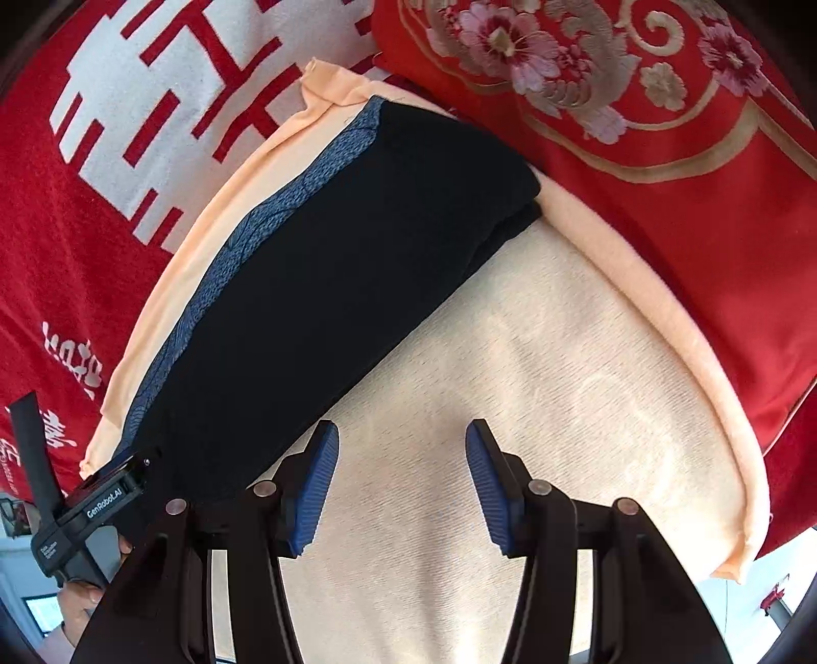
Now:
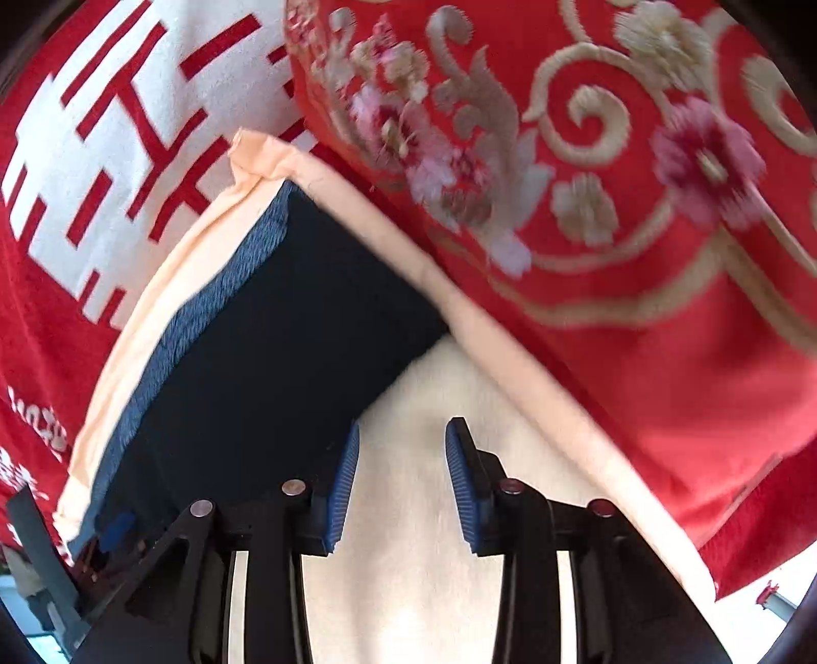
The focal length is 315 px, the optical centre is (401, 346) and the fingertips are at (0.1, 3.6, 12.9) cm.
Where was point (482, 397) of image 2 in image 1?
[570, 280]
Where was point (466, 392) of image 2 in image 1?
[555, 276]
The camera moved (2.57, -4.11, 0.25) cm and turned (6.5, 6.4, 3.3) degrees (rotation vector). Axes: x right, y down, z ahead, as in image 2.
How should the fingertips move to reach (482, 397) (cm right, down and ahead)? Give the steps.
Match in image 1: (570, 280)
Lens distortion: too large to triangulate
Estimated depth ≈ 13.0 cm
Right of the camera = (x - centre x) × depth / focal length = (482 - 401) × 13.0 / 315 = 3.3 cm
Down from the camera = (y - centre y) × depth / focal length = (397 - 346) × 13.0 / 315 = 2.1 cm
Offset = (right, down, depth) - fingertips = (3.3, 2.1, 13.0) - (0.1, 3.6, 12.9) = (3.2, -1.5, 0.1) cm
If I closed now, would that point be between the fingertips? maybe
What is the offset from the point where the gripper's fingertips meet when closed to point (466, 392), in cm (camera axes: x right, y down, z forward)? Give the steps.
Match in image 1: (555, 276)
Lens distortion: too large to triangulate
Estimated depth ≈ 13.3 cm
Right of the camera = (x - centre x) × depth / focal length = (466 - 401) × 13.3 / 315 = 2.7 cm
Down from the camera = (y - centre y) × depth / focal length = (392 - 346) × 13.3 / 315 = 1.9 cm
Offset = (right, down, depth) - fingertips = (2.7, 1.9, 13.3) - (0.1, 3.6, 12.9) = (2.6, -1.7, 0.4) cm
If I closed now, would that point be between the fingertips? maybe
